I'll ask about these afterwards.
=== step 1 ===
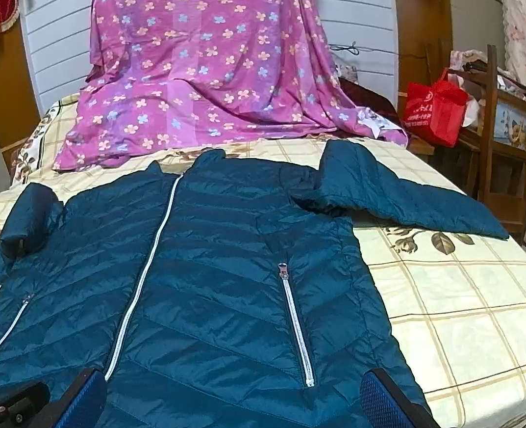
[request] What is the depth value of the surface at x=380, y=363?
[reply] 0.237 m
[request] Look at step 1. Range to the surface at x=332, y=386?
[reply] 0.213 m
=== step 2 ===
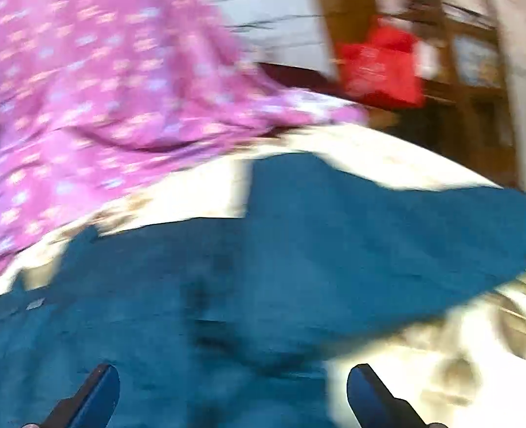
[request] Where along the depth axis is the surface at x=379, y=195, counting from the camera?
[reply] 0.291 m
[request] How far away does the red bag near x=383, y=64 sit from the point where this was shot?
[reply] 0.882 m
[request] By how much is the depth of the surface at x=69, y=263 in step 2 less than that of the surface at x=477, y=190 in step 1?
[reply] 0.746 m
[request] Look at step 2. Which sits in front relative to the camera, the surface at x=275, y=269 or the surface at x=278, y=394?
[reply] The surface at x=278, y=394
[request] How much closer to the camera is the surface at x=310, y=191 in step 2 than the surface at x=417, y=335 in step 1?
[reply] 0.044 m
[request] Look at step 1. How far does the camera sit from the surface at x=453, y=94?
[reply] 1.064 m
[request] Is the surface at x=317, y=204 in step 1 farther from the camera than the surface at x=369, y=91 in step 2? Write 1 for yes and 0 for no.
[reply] 0
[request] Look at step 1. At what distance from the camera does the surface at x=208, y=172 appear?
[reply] 0.633 m
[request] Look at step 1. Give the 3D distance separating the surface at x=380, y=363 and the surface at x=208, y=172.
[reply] 0.506 m
